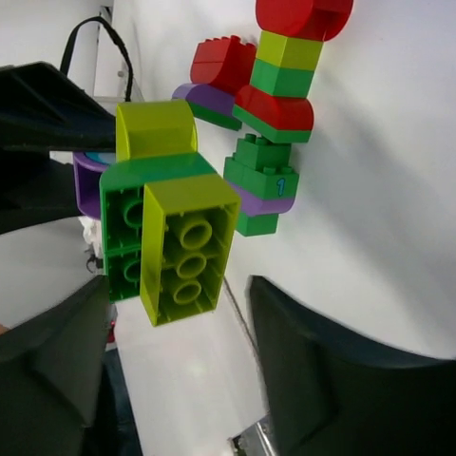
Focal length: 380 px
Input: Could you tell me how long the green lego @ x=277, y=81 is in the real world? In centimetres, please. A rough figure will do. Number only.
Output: 4
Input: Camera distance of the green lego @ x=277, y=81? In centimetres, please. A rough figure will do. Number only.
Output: 26
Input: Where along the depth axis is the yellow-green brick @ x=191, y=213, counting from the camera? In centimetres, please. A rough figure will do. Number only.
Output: 14
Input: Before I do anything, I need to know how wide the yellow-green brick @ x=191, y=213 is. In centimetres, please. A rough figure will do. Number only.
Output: 3
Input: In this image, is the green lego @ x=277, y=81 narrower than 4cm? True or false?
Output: True
